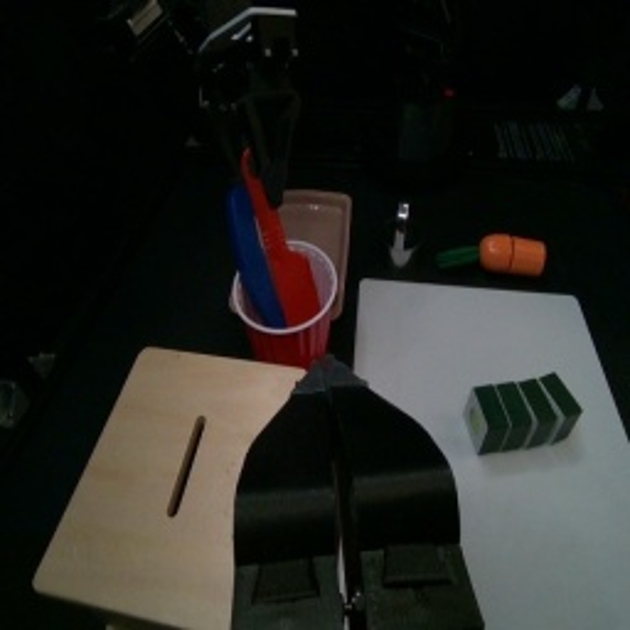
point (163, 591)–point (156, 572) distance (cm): 1.0
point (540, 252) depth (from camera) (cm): 45.8
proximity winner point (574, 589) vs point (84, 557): point (84, 557)
